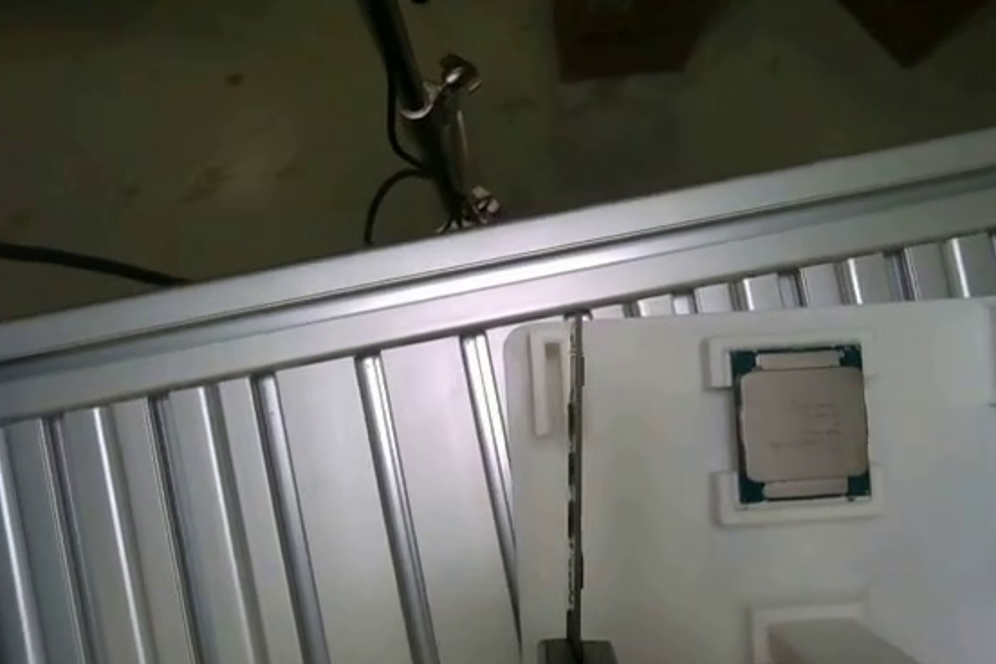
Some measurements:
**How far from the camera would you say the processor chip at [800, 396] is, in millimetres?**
Close to 241 mm.

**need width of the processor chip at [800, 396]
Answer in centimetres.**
Best guess: 4.3 cm.

